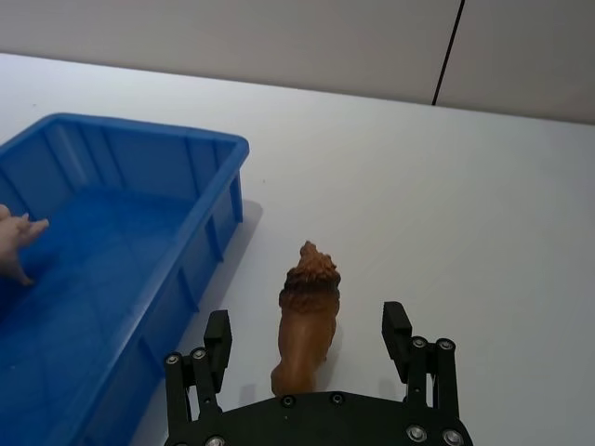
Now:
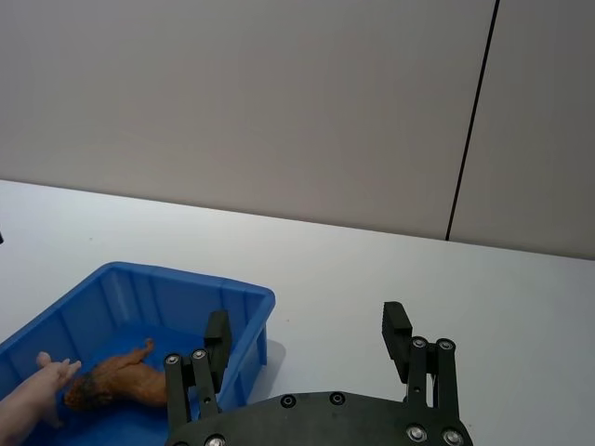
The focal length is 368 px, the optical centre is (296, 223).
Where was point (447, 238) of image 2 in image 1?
[434, 102]
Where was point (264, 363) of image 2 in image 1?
[240, 220]
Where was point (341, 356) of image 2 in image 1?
[321, 213]
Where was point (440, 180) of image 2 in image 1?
[432, 32]
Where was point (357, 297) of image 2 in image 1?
[337, 159]
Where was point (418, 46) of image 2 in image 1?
out of view
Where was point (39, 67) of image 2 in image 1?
out of view
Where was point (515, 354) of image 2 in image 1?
[496, 209]
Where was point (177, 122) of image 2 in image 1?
out of view
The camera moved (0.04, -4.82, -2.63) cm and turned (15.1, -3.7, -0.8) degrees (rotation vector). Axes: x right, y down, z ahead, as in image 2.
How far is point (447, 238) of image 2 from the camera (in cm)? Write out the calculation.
Same point in image 1: (434, 102)
Lens distortion: small
Without the rotation = (434, 102) rotated by (-15.1, 3.7, 0.8) degrees = (455, 203)
Disparity in y = 203 - 238 = -35 px
Pixels from centre = 203 - 223 = -20 px
Depth = (focal length · move down - pixels from centre · move ahead) / disparity = (368 · (-4.82) - (-20) · (-2.63)) / (-35) = (-1773.76 - 52.6) / (-35) = -1826.36 / (-35) = 52.2 cm
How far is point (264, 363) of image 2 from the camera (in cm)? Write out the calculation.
Same point in image 1: (240, 220)
Lens distortion: small
Without the rotation = (240, 220) rotated by (-15.1, 3.7, 0.8) degrees = (262, 318)
Disparity in y = 318 - 363 = -45 px
Pixels from centre = 318 - 223 = 95 px
Depth = (focal length · move down - pixels from centre · move ahead) / disparity = (368 · (-4.82) - 95 · (-2.63)) / (-45) = (-1773.76 - (-249.85)) / (-45) = -1523.91 / (-45) = 33.9 cm
